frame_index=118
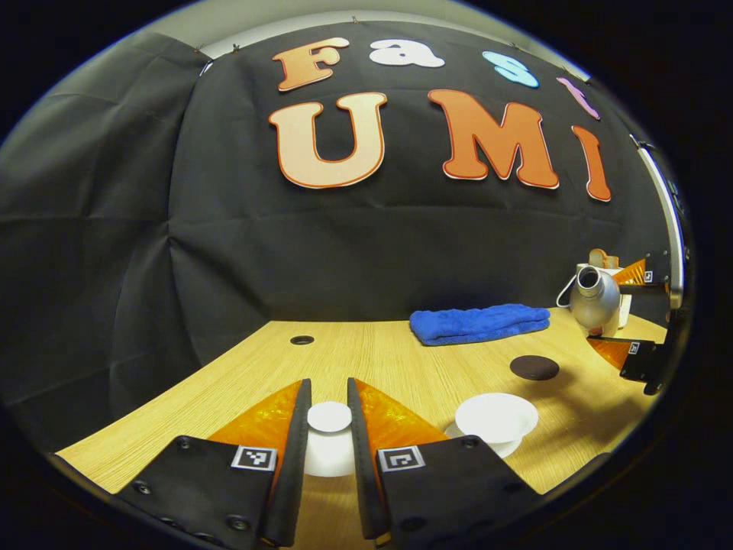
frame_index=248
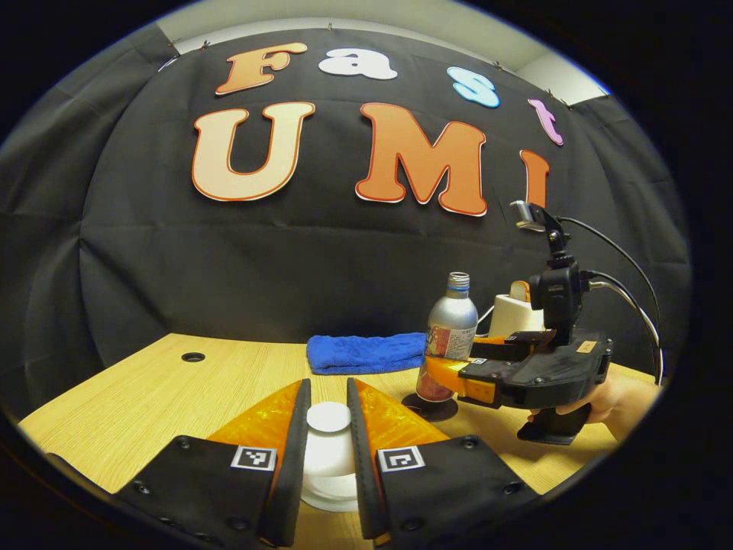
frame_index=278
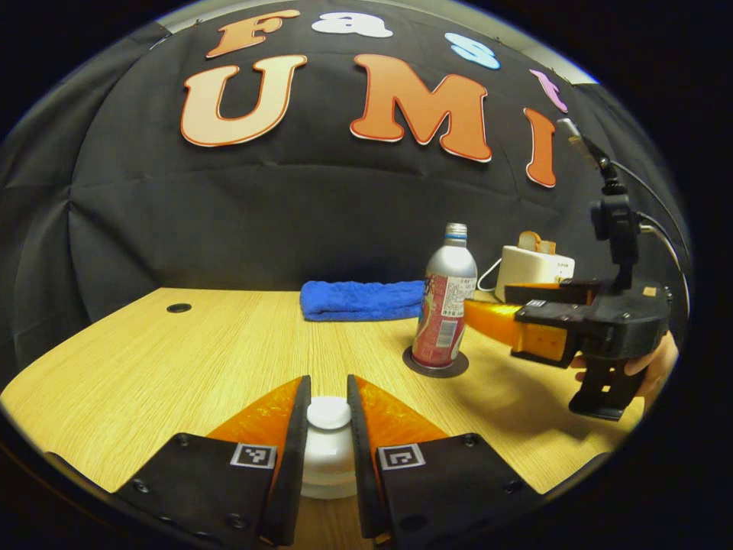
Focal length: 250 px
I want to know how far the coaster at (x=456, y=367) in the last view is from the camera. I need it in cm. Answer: About 29.7 cm.
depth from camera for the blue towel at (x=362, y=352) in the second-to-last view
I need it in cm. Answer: About 53.6 cm.
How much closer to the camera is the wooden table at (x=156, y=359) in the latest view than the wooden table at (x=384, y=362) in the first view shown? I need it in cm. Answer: 20.5 cm.
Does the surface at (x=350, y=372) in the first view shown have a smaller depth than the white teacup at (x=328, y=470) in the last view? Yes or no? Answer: No.
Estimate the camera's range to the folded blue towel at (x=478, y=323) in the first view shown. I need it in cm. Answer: About 54.7 cm.
